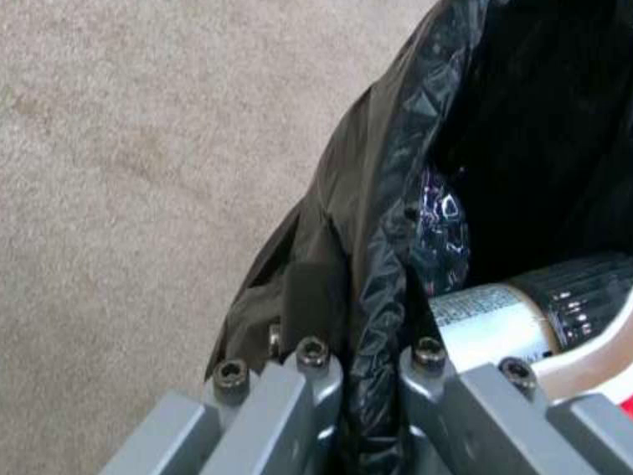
[request] pixel [120, 411] or the folded bag at [383, 229] nearer to camera
[reply] The nearer one is the folded bag at [383, 229].
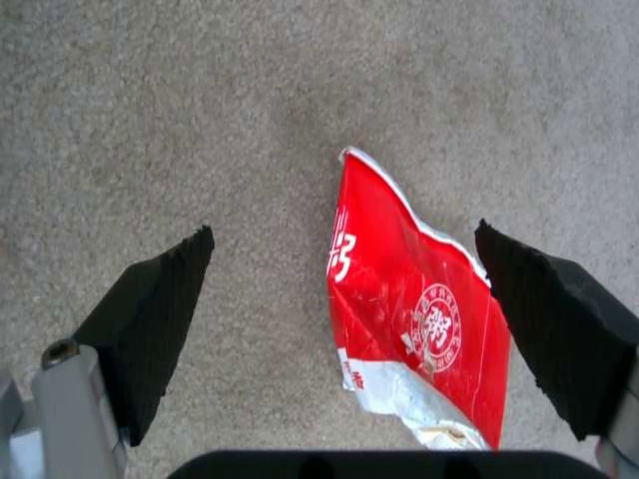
[request] the wrapper at [416, 313] or pixel [159, 291] nearer to camera
[reply] The nearer one is pixel [159, 291].
